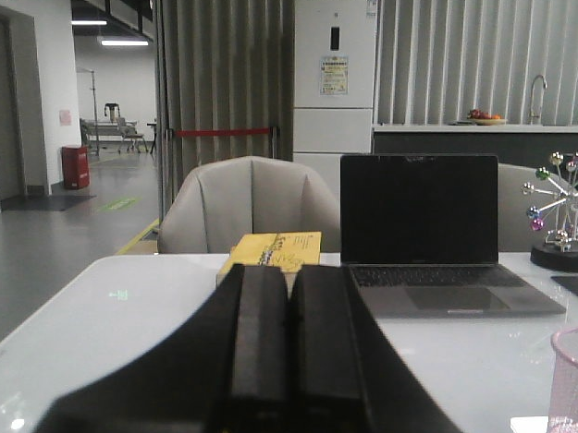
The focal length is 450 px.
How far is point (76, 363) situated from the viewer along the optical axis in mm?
541

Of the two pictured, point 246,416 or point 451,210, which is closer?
point 246,416

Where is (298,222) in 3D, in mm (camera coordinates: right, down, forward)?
(25, 15, 1212)

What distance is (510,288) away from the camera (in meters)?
0.742

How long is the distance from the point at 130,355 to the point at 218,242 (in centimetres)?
62.2

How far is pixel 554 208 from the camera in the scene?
92.7 centimetres

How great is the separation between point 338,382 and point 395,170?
79.8 centimetres

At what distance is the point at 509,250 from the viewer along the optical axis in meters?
1.117

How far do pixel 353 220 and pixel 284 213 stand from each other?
39.2 centimetres

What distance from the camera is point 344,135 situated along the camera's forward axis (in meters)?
3.215

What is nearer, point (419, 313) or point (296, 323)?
point (296, 323)

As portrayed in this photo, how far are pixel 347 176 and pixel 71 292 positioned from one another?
50.5 centimetres

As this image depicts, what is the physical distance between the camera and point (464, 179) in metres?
0.849

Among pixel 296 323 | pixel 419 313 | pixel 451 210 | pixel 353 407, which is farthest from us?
pixel 451 210

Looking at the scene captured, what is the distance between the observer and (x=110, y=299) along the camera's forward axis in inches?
28.10

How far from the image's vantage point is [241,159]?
1244mm

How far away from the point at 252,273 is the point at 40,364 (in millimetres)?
531

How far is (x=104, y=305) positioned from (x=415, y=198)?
1.843 feet

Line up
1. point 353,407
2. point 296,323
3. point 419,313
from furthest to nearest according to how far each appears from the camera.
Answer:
point 419,313
point 296,323
point 353,407

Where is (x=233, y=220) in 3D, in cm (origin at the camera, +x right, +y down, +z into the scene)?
(-14.6, 1.0, 119.3)

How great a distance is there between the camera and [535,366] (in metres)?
0.534

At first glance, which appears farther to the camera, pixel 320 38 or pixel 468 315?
pixel 320 38

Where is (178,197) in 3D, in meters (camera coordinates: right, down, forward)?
(-0.276, -0.049, 1.138)
